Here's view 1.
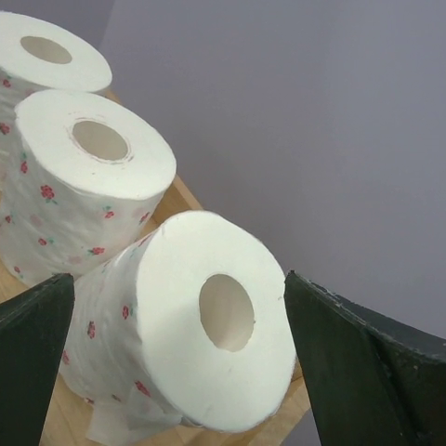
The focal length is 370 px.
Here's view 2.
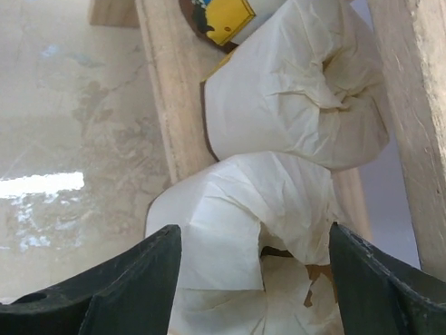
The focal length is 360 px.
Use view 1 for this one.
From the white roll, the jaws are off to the right as seen in the photo.
